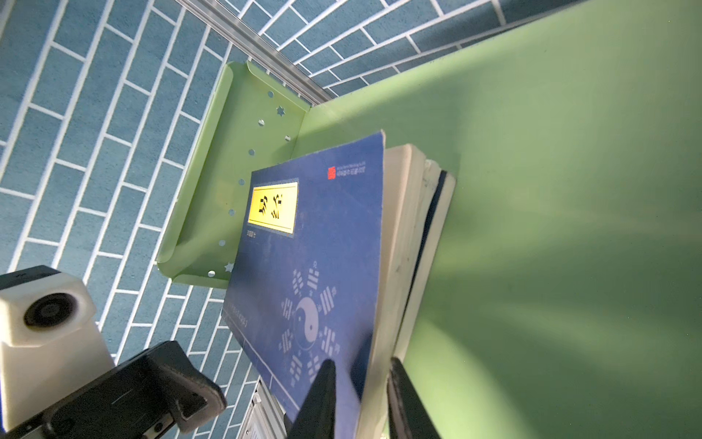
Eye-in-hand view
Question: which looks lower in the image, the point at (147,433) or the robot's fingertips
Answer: The point at (147,433).

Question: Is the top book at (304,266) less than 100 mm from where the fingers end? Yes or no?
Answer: Yes.

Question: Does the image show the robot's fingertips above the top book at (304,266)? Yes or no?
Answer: No.

